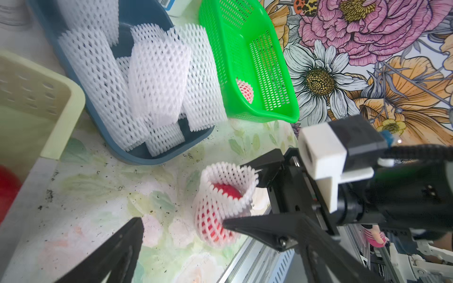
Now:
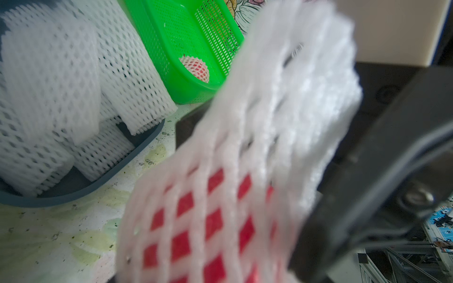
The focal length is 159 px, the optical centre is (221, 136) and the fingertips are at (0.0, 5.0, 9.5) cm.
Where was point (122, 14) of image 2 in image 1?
[207, 42]
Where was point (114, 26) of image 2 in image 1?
[201, 50]
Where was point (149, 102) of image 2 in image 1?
[210, 109]
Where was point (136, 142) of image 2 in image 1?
[187, 136]
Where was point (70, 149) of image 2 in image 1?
[148, 128]
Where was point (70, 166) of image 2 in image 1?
[144, 140]
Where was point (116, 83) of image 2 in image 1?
[191, 89]
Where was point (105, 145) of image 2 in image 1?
[168, 132]
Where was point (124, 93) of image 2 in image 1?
[194, 98]
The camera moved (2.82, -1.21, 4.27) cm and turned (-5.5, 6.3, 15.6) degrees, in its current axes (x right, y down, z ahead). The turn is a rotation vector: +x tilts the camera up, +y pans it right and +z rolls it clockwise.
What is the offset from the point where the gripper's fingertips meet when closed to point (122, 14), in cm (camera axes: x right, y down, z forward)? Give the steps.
In image 1: (207, 42)
Lens distortion: small, but non-square pixels can throw off triangulation
Depth by eye ~ 18.3 cm
Right of the camera ~ -11.4 cm
Down from the camera ~ -13.2 cm
Offset = (right, down, depth) - fingertips = (-11.4, -13.2, 18.3) - (0.0, 5.0, 9.5) = (-11.4, -18.2, 8.8) cm
Would the fingertips close on that exact spot? no
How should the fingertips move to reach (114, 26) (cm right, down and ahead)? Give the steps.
In image 1: (201, 50)
Lens distortion: small, but non-square pixels can throw off triangulation
Depth by eye ~ 17.3 cm
Right of the camera ~ -11.7 cm
Down from the camera ~ -11.3 cm
Offset = (right, down, depth) - fingertips = (-11.7, -11.3, 17.3) - (0.0, 5.0, 9.5) = (-11.7, -16.3, 7.8) cm
Would the fingertips close on that exact spot? no
